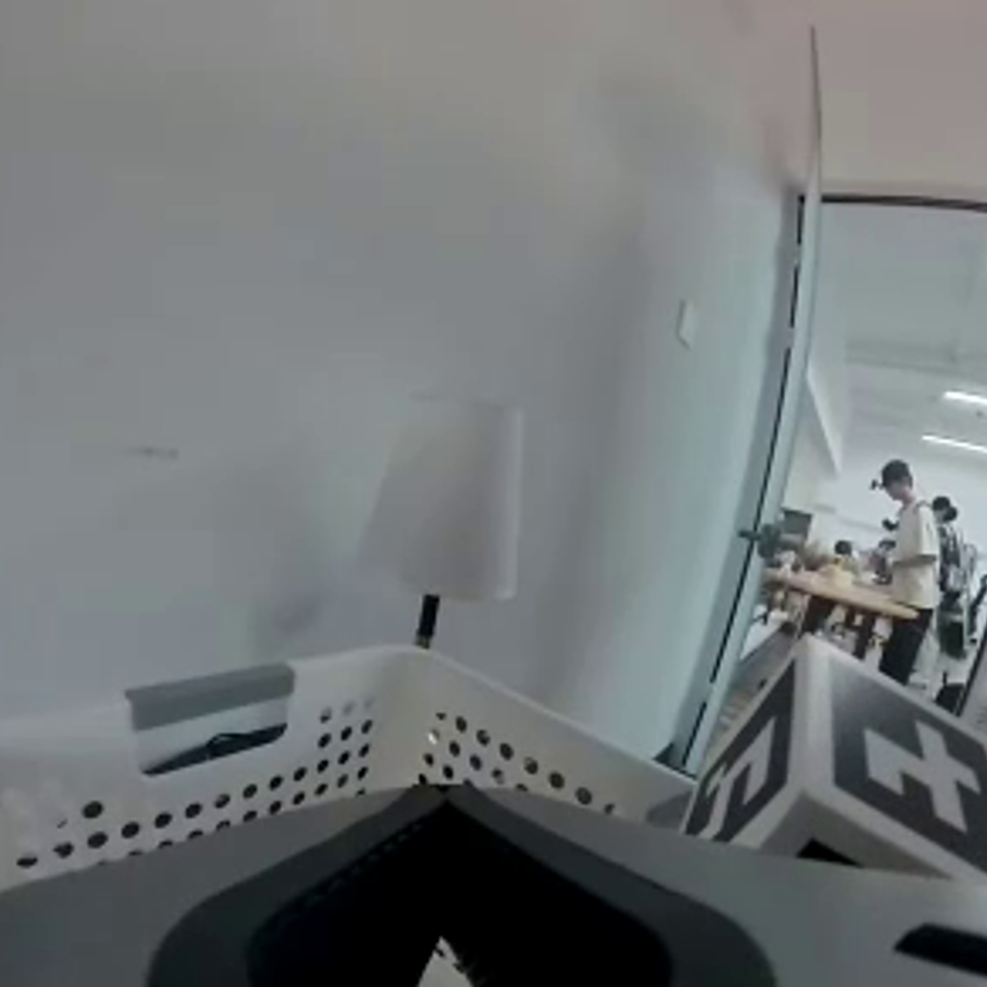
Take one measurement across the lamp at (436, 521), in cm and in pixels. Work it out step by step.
Real size ≈ 13.2 cm
Endpoints: (374, 518), (516, 526)
Size in the image = √((516 − 374)² + (526 − 518)²) = 142 px
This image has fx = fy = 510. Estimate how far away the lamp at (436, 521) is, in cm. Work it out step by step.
Depth = focal length × real size / size in the image = 510 × 13.2 / 142 = 47.4 cm
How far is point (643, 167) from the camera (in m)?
0.791
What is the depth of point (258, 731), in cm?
24.0
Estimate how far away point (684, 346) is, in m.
1.052
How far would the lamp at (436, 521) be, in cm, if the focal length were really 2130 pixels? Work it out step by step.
Depth = focal length × real size / size in the image = 2130 × 13.2 / 142 = 198.0 cm
